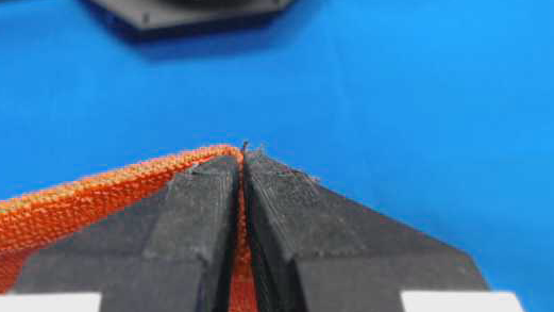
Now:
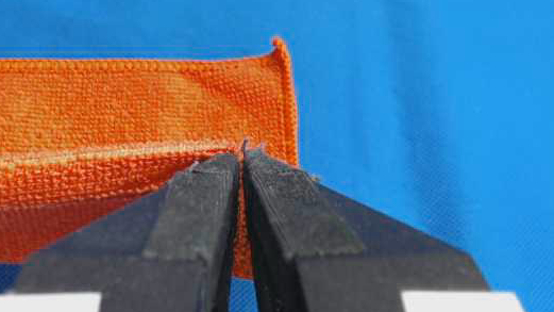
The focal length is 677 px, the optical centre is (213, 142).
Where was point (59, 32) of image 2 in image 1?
out of view
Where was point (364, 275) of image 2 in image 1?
on the gripper
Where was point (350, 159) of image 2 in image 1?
out of view
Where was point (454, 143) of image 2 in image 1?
out of view
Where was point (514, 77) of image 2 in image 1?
out of view
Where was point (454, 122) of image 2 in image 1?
out of view
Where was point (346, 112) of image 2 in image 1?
out of view
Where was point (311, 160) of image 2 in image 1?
out of view
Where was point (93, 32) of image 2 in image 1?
out of view
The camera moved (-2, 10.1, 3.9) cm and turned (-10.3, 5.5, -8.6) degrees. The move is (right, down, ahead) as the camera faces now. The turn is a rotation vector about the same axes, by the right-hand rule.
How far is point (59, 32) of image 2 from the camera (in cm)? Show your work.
Match in image 1: out of view, so can't triangulate
Depth ≈ 26.4 cm
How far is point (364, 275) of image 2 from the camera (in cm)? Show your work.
Match in image 1: it moves with the camera, so can't triangulate
Depth ≈ 7.5 cm
